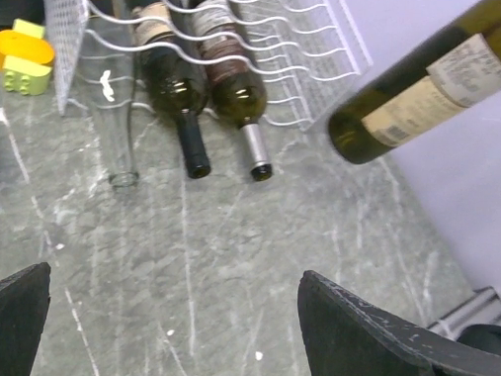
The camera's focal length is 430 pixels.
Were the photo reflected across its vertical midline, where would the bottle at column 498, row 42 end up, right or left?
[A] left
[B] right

[A]

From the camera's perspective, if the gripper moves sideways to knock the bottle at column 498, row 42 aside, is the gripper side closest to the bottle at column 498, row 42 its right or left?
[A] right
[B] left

[A]

